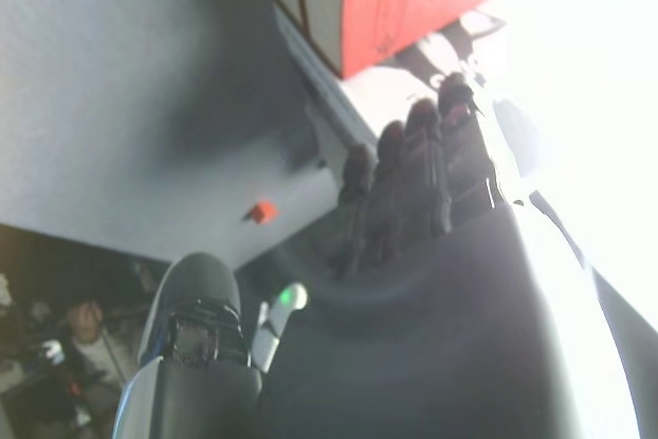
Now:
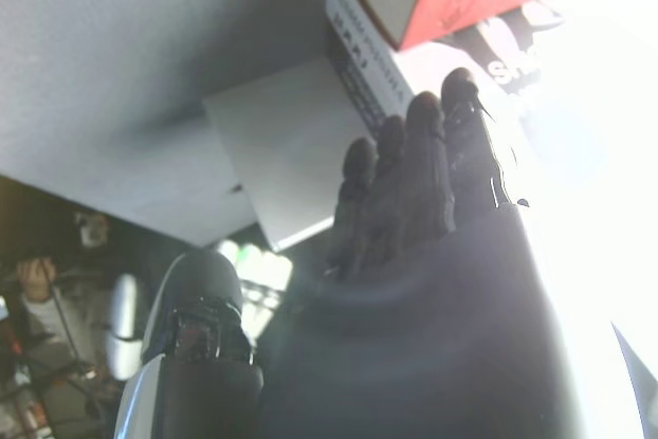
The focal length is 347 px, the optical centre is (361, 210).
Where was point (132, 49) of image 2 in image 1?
[121, 109]
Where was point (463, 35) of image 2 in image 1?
[405, 55]
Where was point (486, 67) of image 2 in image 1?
[428, 81]
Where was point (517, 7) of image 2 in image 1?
[455, 20]
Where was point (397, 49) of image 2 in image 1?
[341, 78]
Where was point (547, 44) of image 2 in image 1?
[490, 52]
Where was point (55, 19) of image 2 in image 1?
[51, 96]
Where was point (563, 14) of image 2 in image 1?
[502, 18]
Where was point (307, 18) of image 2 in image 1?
[274, 58]
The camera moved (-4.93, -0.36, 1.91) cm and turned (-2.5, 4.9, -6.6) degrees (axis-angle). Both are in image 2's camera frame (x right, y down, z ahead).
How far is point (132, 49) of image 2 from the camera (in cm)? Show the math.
In image 1: (121, 109)
Lens distortion: small
Without the rotation = (121, 109) rotated by (2.5, -4.9, 6.6) degrees = (85, 54)
Disparity in x = 85 - 132 = -47 px
Pixels from centre = 85 - 361 = -276 px
Depth = (focal length * move right - pixels from centre * move ahead) / disparity = (347 * (-4.93) - (-276) * 1.91) / (-47) = (-1710.71 - (-527.16)) / (-47) = -1183.55 / (-47) = 25.2 cm
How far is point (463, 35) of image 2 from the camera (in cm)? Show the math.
In image 1: (405, 55)
Lens distortion: small
Without the rotation = (405, 55) rotated by (2.5, -4.9, 6.6) degrees = (394, 43)
Disparity in x = 394 - 463 = -69 px
Pixels from centre = 394 - 361 = 33 px
Depth = (focal length * move right - pixels from centre * move ahead) / disparity = (347 * (-4.93) - 33 * 1.91) / (-69) = (-1710.71 - 63.03) / (-69) = -1773.74 / (-69) = 25.7 cm
